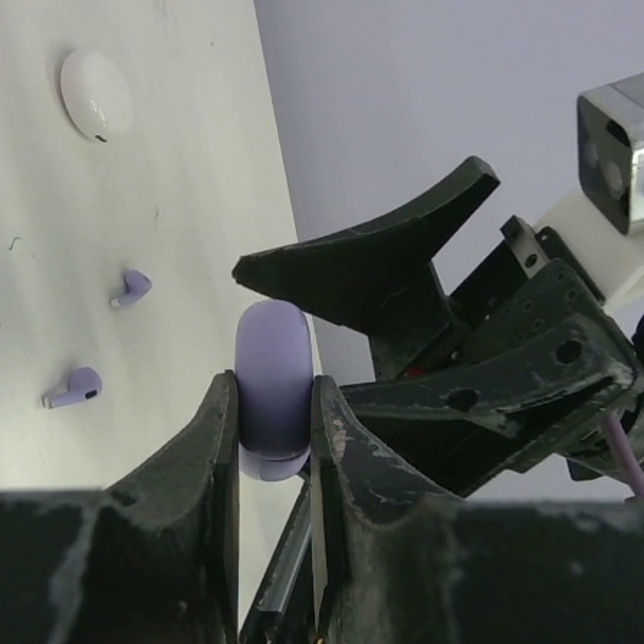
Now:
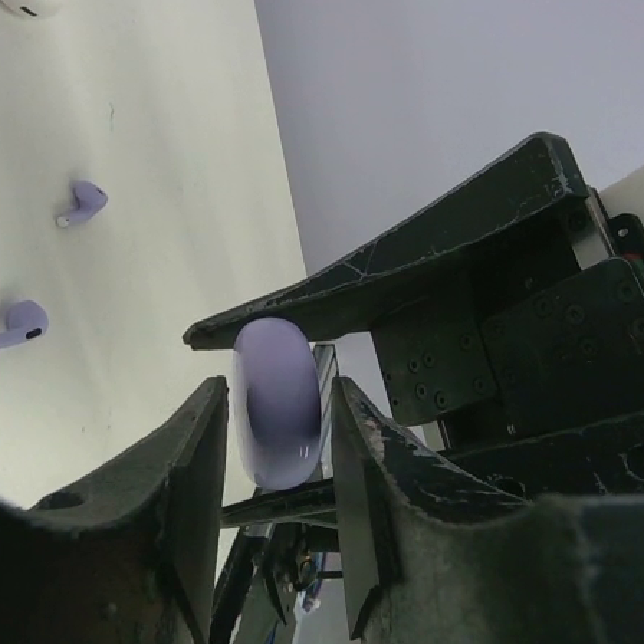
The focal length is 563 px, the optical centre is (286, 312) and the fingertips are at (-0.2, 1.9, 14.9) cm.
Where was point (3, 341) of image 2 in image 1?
[66, 399]
